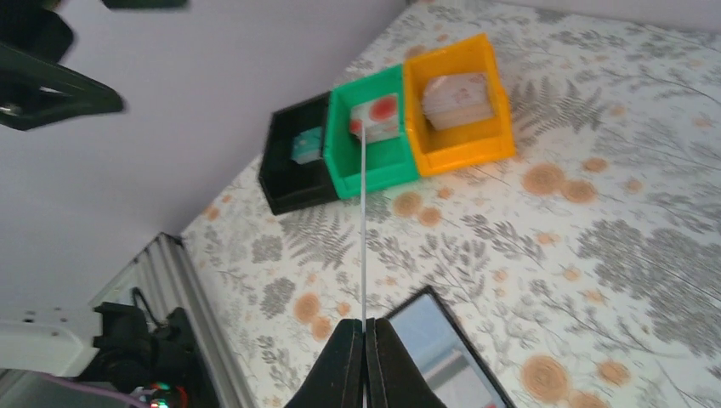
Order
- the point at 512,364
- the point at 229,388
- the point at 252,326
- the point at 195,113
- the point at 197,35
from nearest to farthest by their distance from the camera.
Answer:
the point at 512,364
the point at 229,388
the point at 252,326
the point at 197,35
the point at 195,113

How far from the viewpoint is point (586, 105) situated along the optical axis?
45.6 cm

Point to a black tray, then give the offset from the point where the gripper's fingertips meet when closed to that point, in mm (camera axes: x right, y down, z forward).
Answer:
(284,191), offset (-129, -59, 501)

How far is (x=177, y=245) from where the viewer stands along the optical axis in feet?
2.381

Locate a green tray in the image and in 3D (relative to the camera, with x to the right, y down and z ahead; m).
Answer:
(344,162), at (-0.025, -0.065, 0.539)

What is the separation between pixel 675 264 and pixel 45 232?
0.879 metres

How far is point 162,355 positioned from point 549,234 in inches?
19.83

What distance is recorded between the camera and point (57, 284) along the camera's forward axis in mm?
673

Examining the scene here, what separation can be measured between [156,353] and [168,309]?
15.1cm

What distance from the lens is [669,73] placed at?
1.401ft

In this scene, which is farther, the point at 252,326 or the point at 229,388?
the point at 252,326

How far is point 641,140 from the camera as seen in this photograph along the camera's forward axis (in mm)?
403

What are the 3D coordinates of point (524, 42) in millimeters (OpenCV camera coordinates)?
(250, -253, 559)

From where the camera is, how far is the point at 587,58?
490 millimetres

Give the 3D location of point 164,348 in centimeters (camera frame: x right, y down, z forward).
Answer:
(-26.6, 19.1, 48.7)

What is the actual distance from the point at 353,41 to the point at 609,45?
47.1 centimetres

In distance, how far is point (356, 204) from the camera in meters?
0.547

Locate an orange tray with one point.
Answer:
[488, 85]

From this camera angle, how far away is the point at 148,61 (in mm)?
580

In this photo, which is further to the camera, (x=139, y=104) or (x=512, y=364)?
(x=139, y=104)
